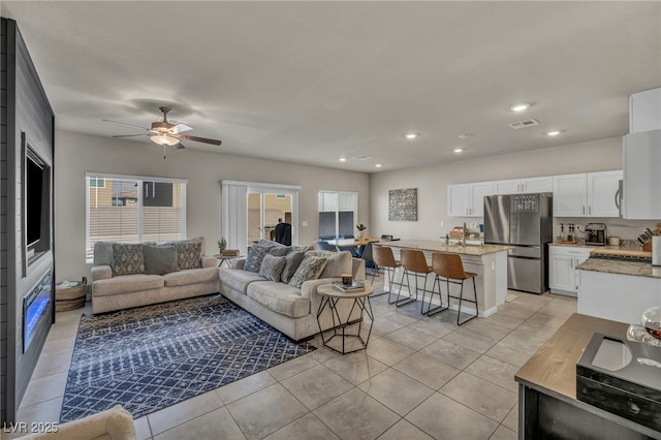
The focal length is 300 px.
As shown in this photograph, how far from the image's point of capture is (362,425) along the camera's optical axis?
2.04 metres

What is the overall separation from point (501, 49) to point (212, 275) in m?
4.89

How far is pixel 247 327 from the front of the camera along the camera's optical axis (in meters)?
3.72

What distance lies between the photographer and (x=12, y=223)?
2064mm

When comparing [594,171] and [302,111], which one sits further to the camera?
[594,171]

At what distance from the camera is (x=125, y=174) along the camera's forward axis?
16.7 feet

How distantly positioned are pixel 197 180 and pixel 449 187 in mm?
5374

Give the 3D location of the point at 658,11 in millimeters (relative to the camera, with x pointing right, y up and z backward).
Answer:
(2055, 1304, -1883)

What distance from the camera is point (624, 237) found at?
493 centimetres

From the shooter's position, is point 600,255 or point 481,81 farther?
point 600,255

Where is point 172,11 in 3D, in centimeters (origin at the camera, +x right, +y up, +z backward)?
(-99, 131, -189)

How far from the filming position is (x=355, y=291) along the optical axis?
309cm

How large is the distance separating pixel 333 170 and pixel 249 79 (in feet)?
17.6

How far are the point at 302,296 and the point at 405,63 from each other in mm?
2524

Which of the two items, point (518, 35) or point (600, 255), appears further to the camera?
point (600, 255)

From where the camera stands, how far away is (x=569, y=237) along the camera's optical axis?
542cm

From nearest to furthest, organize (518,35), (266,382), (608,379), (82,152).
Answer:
1. (608,379)
2. (518,35)
3. (266,382)
4. (82,152)

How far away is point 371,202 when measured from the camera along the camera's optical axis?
29.8ft

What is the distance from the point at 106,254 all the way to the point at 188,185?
1.77 metres

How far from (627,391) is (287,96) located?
3.26 m

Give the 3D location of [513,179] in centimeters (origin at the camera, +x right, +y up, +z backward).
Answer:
(364, 81, -597)

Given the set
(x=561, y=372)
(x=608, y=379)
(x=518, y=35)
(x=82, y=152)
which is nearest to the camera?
(x=608, y=379)

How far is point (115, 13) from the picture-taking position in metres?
1.92
